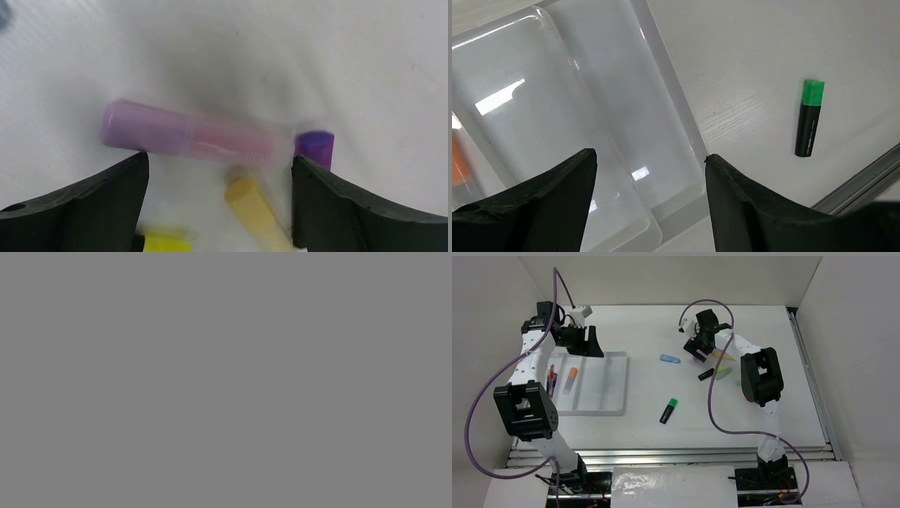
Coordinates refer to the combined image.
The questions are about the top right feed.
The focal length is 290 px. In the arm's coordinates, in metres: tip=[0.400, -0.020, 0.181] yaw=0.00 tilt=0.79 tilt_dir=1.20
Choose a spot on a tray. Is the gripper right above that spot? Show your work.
Tray: at (668, 93)
Where the gripper would land: (601, 117)
Gap right in the picture ≈ 0.075 m
Gap up in the picture ≈ 0.023 m
Picture right, in the arm's axes = (cos(yaw), sin(yaw)) = (cos(0.00), sin(0.00)) = (1.000, 0.000)
Picture up, in the arm's axes = (-sin(yaw), cos(yaw)) = (0.000, 1.000)
Move = gap right × picture right + gap up × picture up = 0.075 × (1.000, 0.000) + 0.023 × (0.000, 1.000) = (0.075, 0.023) m
Goal = tip + move = (0.400, -0.020) + (0.075, 0.023) = (0.475, 0.003) m
Length of the move = √(0.075² + 0.023²) = 0.078 m
Lined up (within 0.02 m)? 0.078 ≥ 0.02, so no
